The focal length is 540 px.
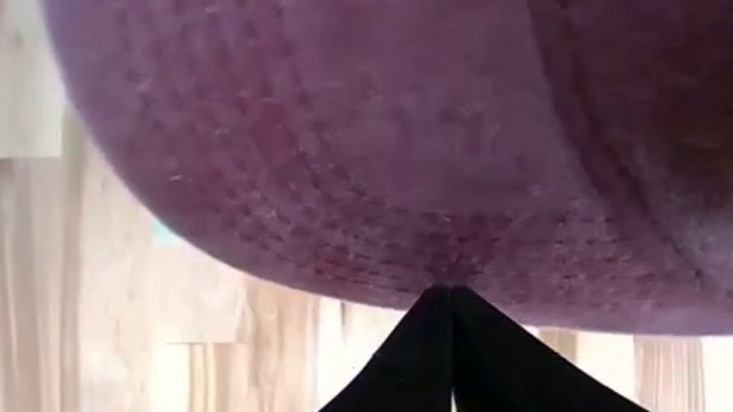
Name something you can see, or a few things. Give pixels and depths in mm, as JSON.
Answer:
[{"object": "wooden bench", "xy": [60, 331], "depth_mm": 256}]

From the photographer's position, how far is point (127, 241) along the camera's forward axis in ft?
0.84

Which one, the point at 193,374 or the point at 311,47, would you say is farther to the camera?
the point at 193,374

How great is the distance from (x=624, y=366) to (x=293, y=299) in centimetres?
15.3

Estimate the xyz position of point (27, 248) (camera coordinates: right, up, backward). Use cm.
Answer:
(-15.7, -2.0, -26.1)

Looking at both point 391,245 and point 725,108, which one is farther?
point 391,245

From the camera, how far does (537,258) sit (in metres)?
0.12

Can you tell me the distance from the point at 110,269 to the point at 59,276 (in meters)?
0.02

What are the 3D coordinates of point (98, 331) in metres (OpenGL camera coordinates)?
(-0.123, -0.058, -0.255)

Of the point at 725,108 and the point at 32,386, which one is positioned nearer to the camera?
the point at 725,108

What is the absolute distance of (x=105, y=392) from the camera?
25.3 centimetres

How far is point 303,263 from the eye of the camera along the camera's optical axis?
12.3 centimetres

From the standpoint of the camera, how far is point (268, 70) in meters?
0.10

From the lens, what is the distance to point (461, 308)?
0.09 meters

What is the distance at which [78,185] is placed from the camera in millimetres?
261

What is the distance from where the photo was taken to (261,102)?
10.4 cm

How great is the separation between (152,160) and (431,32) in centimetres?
6.3

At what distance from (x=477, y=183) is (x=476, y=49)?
1.05 inches
